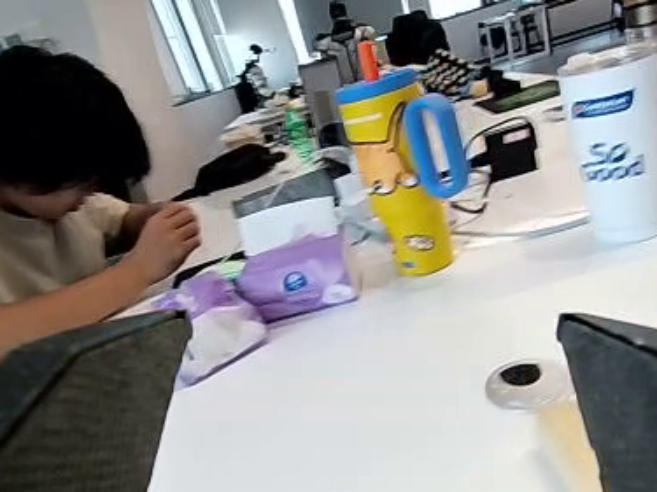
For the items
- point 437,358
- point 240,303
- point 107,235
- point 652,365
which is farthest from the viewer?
point 107,235

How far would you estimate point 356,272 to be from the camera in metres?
0.632

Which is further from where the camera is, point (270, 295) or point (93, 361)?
point (270, 295)

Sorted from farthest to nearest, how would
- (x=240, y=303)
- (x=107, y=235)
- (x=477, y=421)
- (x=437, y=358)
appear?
(x=107, y=235), (x=240, y=303), (x=437, y=358), (x=477, y=421)

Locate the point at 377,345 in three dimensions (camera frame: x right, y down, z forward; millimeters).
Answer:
(44, 90, 467)

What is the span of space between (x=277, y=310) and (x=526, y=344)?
0.920ft

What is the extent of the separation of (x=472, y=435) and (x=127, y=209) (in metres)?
1.064

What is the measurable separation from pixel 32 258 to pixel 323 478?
2.650 ft

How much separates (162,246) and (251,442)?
1.658ft

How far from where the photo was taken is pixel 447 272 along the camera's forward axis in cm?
56.8

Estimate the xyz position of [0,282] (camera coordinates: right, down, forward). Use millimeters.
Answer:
(-510, 60, 871)

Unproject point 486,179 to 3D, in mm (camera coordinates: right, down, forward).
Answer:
(248, -104, 823)

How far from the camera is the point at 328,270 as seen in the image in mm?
569

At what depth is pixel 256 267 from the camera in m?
0.586

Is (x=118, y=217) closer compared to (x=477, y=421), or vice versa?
(x=477, y=421)

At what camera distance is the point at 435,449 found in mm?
324

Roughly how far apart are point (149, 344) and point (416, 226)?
0.498 m

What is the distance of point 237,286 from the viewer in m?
0.583

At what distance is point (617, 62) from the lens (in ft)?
1.496

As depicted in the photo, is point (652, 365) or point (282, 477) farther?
point (282, 477)

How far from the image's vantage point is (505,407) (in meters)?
0.335

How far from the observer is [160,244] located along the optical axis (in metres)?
0.835

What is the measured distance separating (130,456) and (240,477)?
31.3 cm
